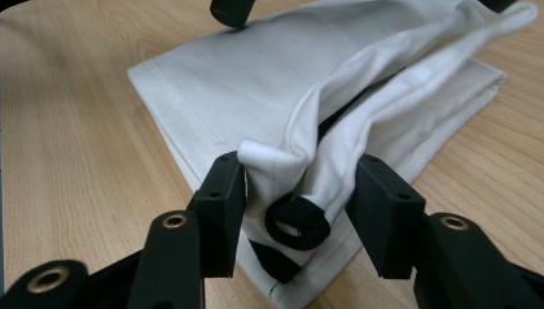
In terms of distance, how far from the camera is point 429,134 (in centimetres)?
14.5

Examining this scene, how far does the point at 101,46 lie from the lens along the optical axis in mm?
278

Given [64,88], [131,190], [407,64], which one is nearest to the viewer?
[407,64]

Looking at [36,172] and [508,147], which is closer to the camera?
[508,147]

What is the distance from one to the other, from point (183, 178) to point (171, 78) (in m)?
0.08

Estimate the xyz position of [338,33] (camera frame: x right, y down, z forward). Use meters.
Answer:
(0.049, -0.088, 0.205)

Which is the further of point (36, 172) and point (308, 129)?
point (36, 172)

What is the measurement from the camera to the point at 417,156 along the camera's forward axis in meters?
0.14

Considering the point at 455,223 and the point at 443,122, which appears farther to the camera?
the point at 443,122

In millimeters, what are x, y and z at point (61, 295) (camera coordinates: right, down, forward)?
(-37, 25, 49)

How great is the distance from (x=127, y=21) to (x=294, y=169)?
31.6 cm

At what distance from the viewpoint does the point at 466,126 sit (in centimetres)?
15.4

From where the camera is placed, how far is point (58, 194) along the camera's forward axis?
0.536 ft

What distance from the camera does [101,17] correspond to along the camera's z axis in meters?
0.32

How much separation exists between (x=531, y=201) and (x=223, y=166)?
0.14 meters

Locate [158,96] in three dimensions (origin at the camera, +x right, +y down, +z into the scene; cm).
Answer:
(-7.8, -4.0, 19.3)

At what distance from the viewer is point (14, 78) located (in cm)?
25.8

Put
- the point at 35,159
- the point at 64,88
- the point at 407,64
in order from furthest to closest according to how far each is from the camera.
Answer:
the point at 64,88
the point at 35,159
the point at 407,64

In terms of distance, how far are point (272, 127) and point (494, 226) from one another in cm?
11.5

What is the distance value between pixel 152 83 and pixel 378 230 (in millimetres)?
184

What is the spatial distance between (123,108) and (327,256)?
18.3 centimetres

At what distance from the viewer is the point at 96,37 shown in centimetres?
29.2

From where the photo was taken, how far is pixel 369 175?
0.08m
